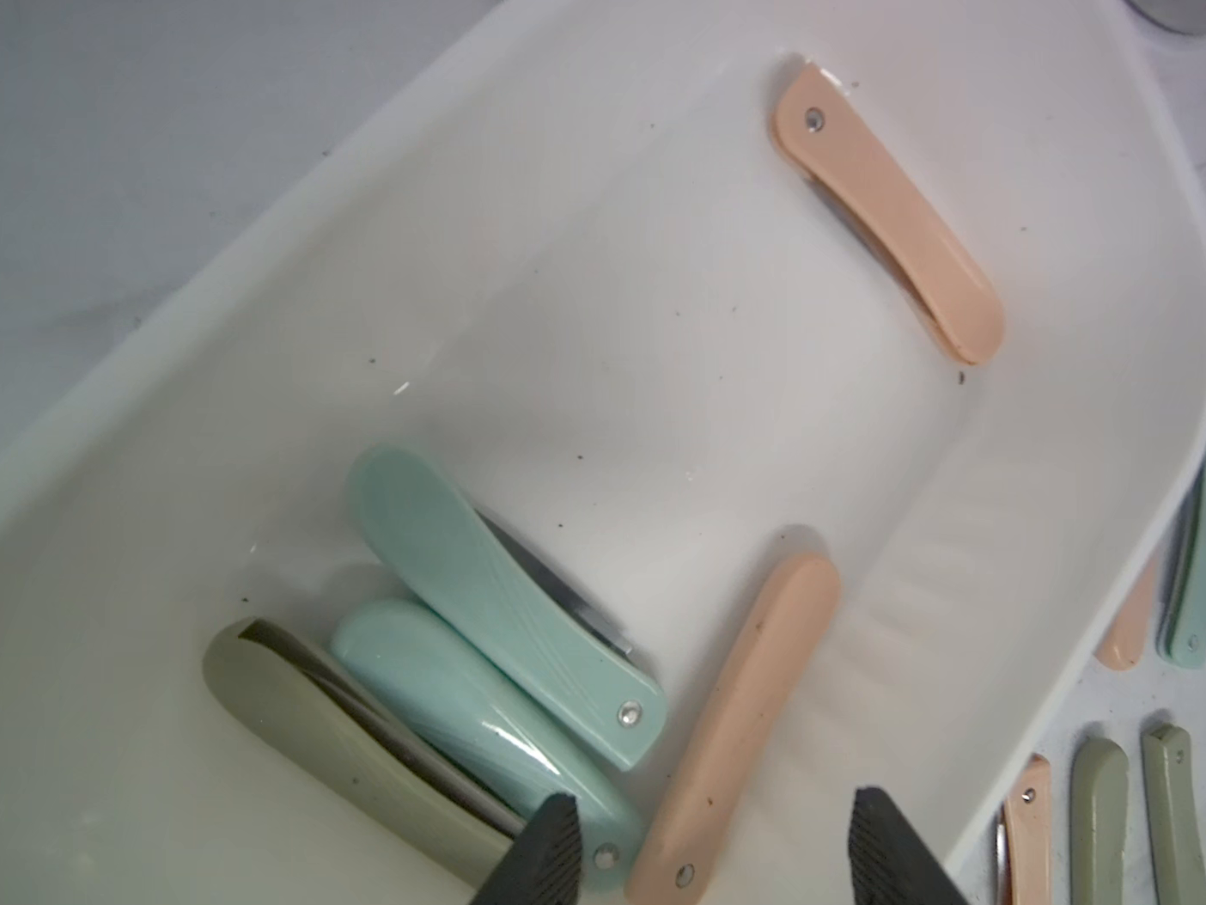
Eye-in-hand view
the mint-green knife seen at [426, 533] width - 2.0 cm.
